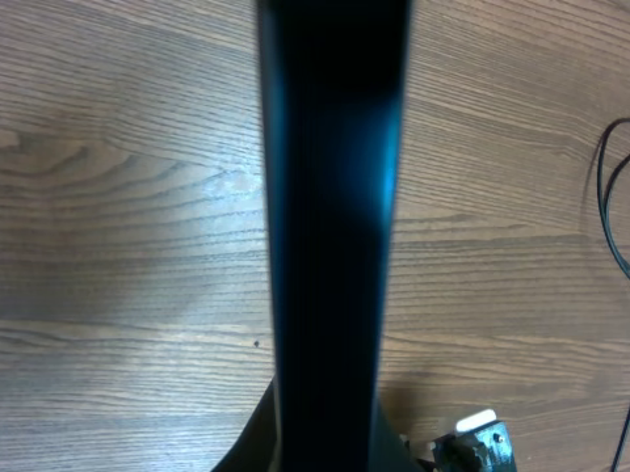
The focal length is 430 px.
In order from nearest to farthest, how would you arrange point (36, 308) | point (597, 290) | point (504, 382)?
point (36, 308) → point (504, 382) → point (597, 290)

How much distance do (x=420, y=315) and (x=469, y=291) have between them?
0.06 metres

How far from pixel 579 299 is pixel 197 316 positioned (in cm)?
41.9

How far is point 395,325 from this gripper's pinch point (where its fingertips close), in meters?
0.31

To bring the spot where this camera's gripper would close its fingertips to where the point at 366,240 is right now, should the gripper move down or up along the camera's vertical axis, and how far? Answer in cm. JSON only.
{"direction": "up", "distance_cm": 3.3}

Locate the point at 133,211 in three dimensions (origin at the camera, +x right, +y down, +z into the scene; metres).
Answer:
(-0.128, -0.017, 0.304)

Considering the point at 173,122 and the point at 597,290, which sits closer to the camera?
the point at 173,122

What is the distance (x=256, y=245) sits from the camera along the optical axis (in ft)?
1.11

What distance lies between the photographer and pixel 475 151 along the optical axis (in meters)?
0.40

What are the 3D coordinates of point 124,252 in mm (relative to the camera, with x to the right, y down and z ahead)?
(-135, 12, 305)

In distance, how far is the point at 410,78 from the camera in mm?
371

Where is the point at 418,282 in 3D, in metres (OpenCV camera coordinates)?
(0.096, 0.043, 0.396)

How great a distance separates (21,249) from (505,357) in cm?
44.4

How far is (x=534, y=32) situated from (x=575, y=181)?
163mm

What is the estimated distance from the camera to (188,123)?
12.26 inches

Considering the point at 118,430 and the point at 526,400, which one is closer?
the point at 118,430

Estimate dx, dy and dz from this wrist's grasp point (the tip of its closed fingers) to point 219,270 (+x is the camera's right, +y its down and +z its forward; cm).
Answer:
(-7.5, -0.7, 23.5)

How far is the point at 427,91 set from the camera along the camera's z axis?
379 mm

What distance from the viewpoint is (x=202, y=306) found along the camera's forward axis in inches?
12.92

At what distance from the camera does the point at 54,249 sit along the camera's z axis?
0.29m

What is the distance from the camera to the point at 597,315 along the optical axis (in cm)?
49.0

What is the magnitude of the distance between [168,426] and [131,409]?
3.1 cm

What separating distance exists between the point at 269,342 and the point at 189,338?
0.208 ft

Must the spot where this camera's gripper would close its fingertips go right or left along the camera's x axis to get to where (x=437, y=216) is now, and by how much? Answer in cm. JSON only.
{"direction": "right", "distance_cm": 11.3}

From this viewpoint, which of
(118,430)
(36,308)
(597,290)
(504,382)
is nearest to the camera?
(36,308)

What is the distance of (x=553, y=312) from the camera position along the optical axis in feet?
1.52

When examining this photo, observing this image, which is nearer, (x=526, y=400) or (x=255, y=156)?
(x=255, y=156)
